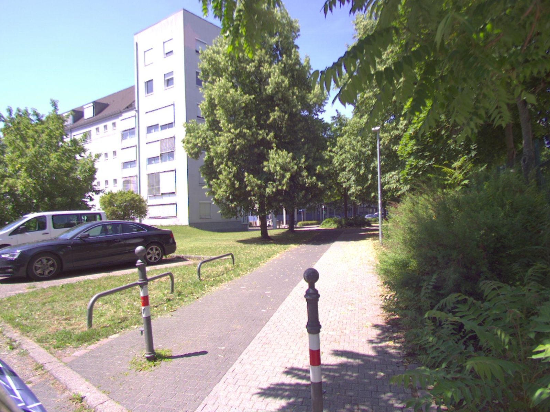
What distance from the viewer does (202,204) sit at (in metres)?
32.7

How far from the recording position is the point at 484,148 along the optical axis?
12219 millimetres

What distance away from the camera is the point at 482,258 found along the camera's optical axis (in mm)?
3349

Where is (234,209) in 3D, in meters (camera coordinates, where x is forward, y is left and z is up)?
(17.54, 2.07, -0.19)

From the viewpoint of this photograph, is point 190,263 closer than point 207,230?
Yes

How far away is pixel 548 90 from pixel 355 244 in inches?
527

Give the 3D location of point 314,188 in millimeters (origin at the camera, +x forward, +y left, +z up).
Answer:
(16717, -1925, 833)

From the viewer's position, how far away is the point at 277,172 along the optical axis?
1530 cm

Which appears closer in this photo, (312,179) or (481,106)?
(481,106)

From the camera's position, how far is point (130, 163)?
38.4m

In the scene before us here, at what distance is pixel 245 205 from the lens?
1639cm

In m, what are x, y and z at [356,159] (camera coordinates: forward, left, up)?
(16.00, -3.83, 2.12)

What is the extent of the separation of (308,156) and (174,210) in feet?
61.9

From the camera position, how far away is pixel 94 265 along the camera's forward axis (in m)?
9.01

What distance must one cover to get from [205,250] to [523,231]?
12.3m

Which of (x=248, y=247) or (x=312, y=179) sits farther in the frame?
(x=312, y=179)

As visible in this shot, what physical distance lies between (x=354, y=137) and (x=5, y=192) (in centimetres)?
1957

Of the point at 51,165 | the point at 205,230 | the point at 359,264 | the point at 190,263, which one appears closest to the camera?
the point at 359,264

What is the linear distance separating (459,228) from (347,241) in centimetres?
1355

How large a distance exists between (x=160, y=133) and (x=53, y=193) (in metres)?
12.2

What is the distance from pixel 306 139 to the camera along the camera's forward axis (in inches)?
794

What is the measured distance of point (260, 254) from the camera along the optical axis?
11776mm

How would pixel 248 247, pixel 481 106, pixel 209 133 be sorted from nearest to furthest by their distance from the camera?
pixel 481 106 → pixel 248 247 → pixel 209 133
